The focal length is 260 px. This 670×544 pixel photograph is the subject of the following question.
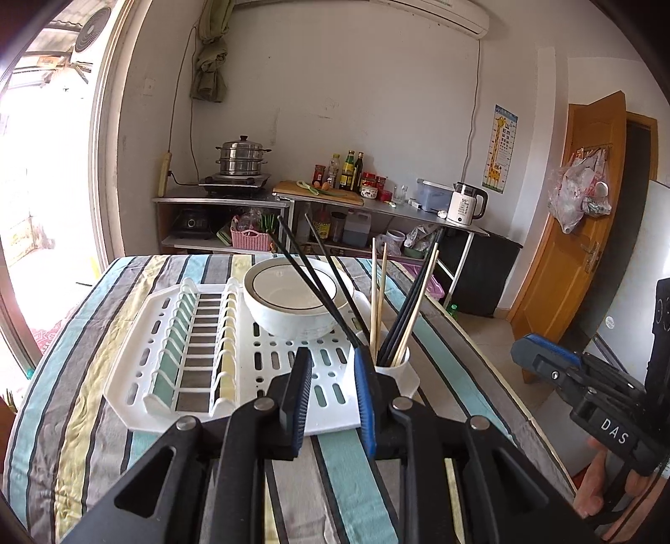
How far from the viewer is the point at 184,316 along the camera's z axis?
314 mm

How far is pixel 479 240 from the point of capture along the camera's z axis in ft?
4.700

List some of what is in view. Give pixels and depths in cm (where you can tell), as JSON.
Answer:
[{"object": "striped tablecloth", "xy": [84, 419]}, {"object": "white dish rack", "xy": [176, 376], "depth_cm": 24.5}, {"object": "white cup", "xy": [395, 370]}, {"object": "white bowl", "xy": [292, 301]}, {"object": "steel counter", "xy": [377, 205], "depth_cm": 120.5}]

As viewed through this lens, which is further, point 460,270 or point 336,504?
point 460,270

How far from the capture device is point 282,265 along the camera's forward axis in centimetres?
37.3

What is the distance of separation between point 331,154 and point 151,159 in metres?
0.975

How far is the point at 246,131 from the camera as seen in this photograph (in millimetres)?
1229

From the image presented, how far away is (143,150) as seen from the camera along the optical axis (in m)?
0.774

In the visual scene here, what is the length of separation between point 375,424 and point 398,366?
18.0 centimetres

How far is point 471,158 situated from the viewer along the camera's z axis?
1.372m

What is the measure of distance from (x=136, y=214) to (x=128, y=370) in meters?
0.992

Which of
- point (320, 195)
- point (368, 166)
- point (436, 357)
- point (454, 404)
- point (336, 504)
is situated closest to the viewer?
point (336, 504)

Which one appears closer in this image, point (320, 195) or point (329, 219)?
point (320, 195)

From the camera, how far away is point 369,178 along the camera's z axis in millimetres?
1399

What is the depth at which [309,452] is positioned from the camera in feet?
0.687

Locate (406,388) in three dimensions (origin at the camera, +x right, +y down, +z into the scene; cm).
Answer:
(8.8, 11.7, 27.5)

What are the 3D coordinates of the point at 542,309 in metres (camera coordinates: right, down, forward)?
(1.400, 0.145, 1.283)

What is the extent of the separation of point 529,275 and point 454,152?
1.080 metres
